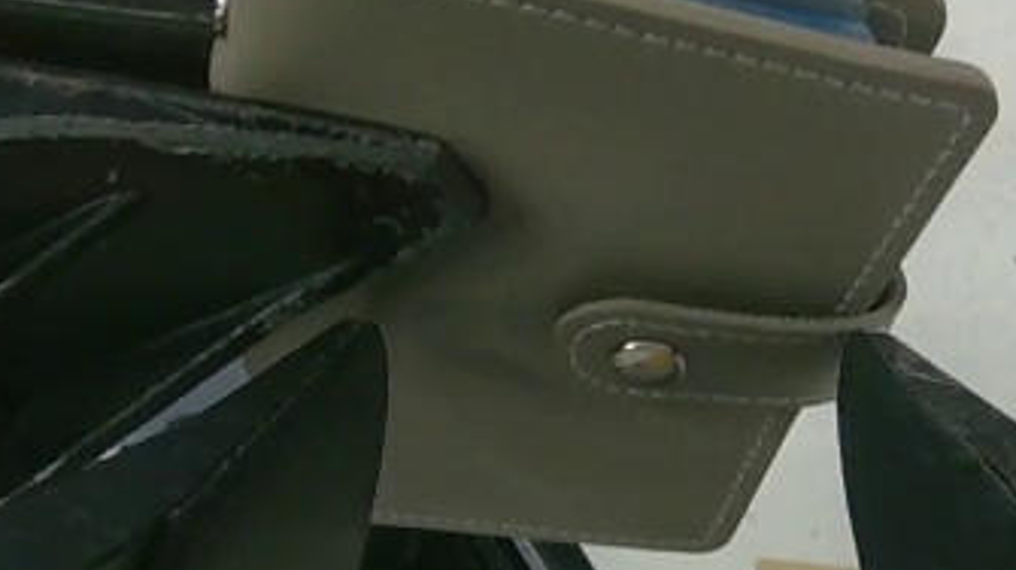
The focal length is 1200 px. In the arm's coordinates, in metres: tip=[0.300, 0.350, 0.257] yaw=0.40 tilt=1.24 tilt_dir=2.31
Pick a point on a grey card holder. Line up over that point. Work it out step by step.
Grey card holder: at (717, 128)
Spot straight below the gripper: (619, 350)
Offset right in the picture ≈ 0.027 m
Offset up in the picture ≈ 0.021 m
Picture right, in the arm's axes = (cos(yaw), sin(yaw)) = (cos(0.40), sin(0.40)) = (0.921, 0.389)
Picture up, in the arm's axes = (-sin(yaw), cos(yaw)) = (-0.389, 0.921)
Move = offset right × picture right + offset up × picture up = 0.027 × (0.921, 0.389) + 0.021 × (-0.389, 0.921) = (0.017, 0.030) m
Goal = tip + move = (0.300, 0.350) + (0.017, 0.030) = (0.317, 0.380) m
Length of the move = √(0.017² + 0.030²) = 0.034 m
Lined up before moving (within 0.02 m)? 0.034 ≥ 0.02, so no
